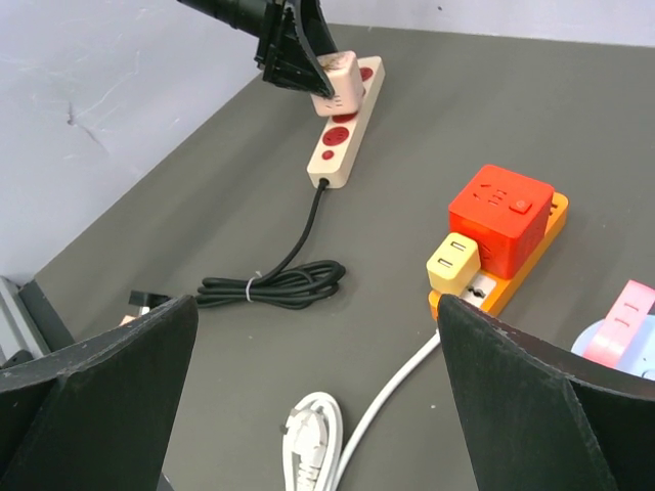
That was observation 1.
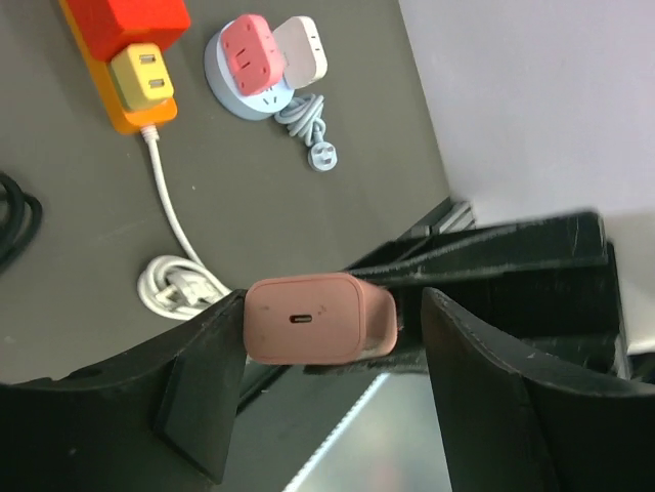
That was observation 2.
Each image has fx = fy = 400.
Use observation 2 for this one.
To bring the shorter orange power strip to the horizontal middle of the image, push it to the right.
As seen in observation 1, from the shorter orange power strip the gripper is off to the left.
